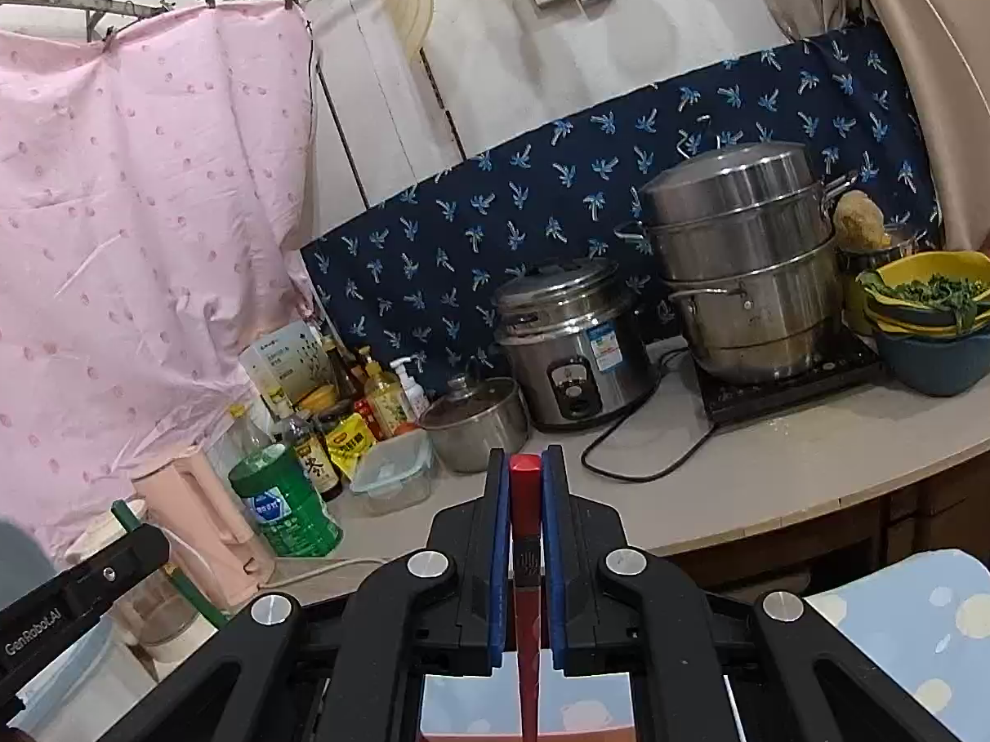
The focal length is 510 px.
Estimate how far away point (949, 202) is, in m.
0.696
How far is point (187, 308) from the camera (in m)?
0.854
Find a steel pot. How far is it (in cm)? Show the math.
Pixel: (481, 416)
Endpoints: (432, 444), (519, 394)
Apparent size = √((519 - 432)² + (444 - 394)²) = 100 px
Real size ≈ 17.7 cm
Depth = focal length × real size / apparent size = 510 × 17.7 / 100 = 90.3 cm
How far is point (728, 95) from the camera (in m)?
0.870
